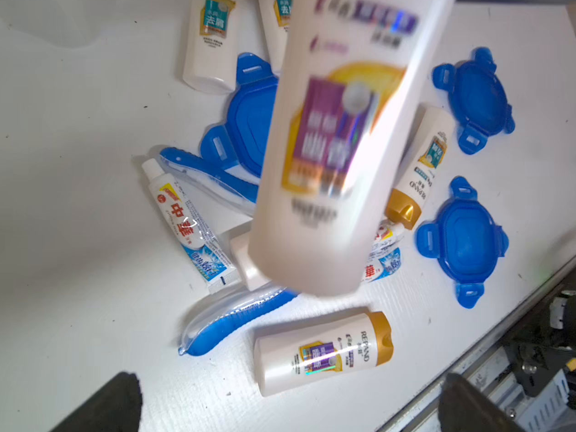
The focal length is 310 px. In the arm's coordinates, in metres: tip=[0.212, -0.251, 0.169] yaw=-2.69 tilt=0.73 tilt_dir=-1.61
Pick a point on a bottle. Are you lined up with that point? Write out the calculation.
Bottle: pixel (216, 38)
Going straight down, the gripper lands at: (215, 320)
Offset right in the picture ≈ -0.009 m
Offset up in the picture ≈ 0.199 m
Picture right, in the arm's axes = (cos(yaw), sin(yaw)) = (cos(-2.69), sin(-2.69)) = (-0.900, -0.436)
Picture up, in the arm's axes = (-sin(yaw), cos(yaw)) = (0.436, -0.900)
Move = offset right × picture right + offset up × picture up = -0.009 × (-0.900, -0.436) + 0.199 × (0.436, -0.900) = (0.095, -0.175) m
Goal = tip + move = (0.212, -0.251) + (0.095, -0.175) = (0.307, -0.426) m
Distance to move = √(0.095² + (-0.175)²) = 0.199 m
Lined up (within 0.02 m)? 0.199 ≥ 0.02, so no
